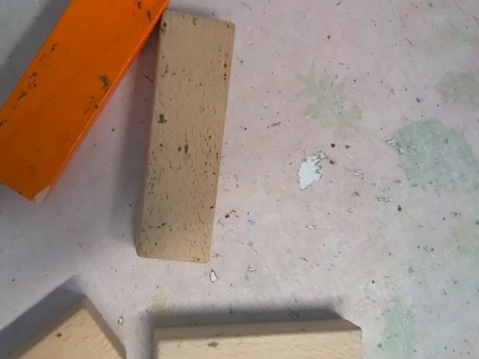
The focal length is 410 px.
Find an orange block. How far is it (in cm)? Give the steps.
Pixel: (38, 129)
Edge pixels: (37, 54), (106, 99)
Size in the image = sqrt((106 - 37)**2 + (99 - 54)**2) = 82 px
True size ~ 2.9 cm
Distance = focal length * true size / size in the image = 410 * 2.9 / 82 = 14.5 cm
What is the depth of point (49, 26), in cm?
16.1
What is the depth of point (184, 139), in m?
0.159
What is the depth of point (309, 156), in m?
0.182
